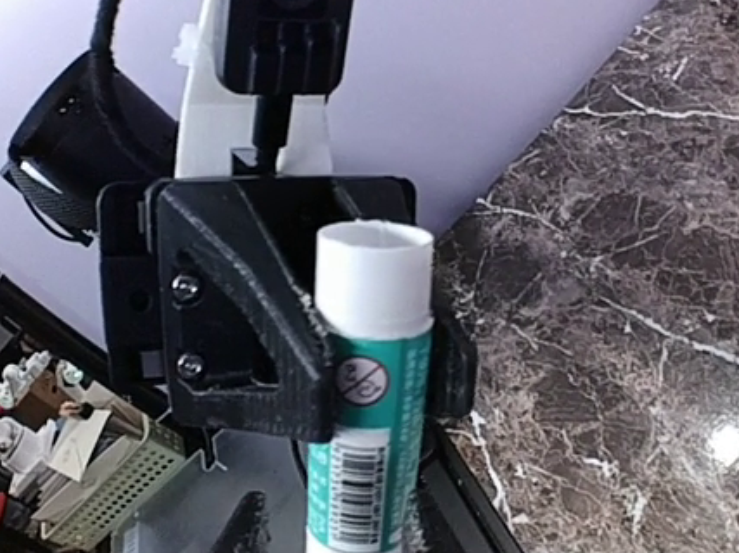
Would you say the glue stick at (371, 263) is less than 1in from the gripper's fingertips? nope
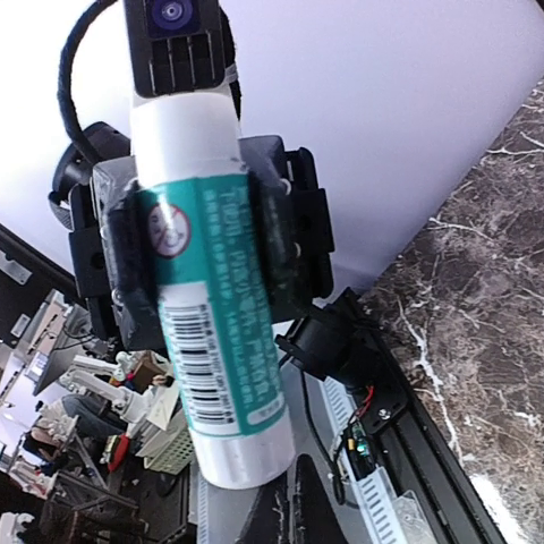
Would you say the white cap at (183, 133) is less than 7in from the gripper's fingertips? yep
